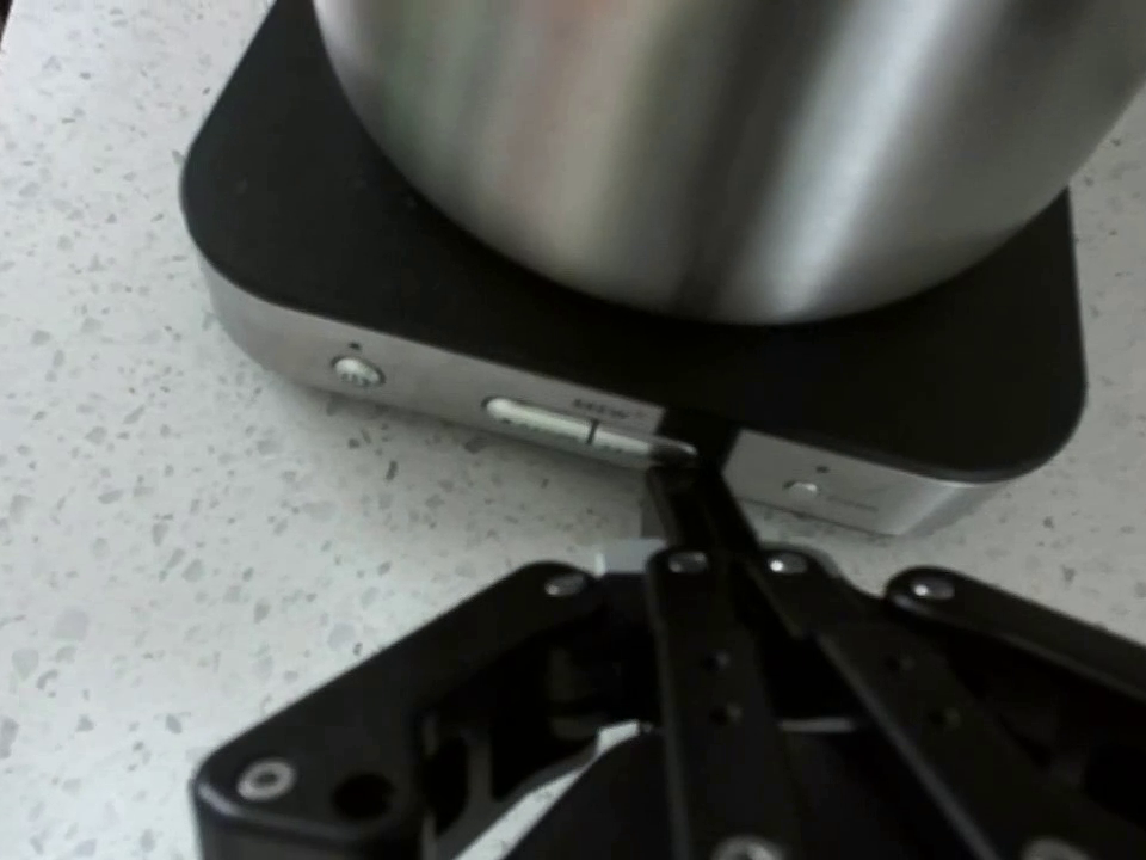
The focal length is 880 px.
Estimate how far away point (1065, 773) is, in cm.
10.4
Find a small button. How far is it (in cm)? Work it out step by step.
Position in the image: (544, 422)
Edge pixels: (484, 405), (590, 434)
Apparent size = sqrt((590 - 484)^2 + (434 - 405)^2) = 110 px
Actual size ≈ 2.1 cm
Distance = focal length * actual size / apparent size = 880 * 2.1 / 110 = 16.8 cm
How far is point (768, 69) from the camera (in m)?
0.116
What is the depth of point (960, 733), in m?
0.086
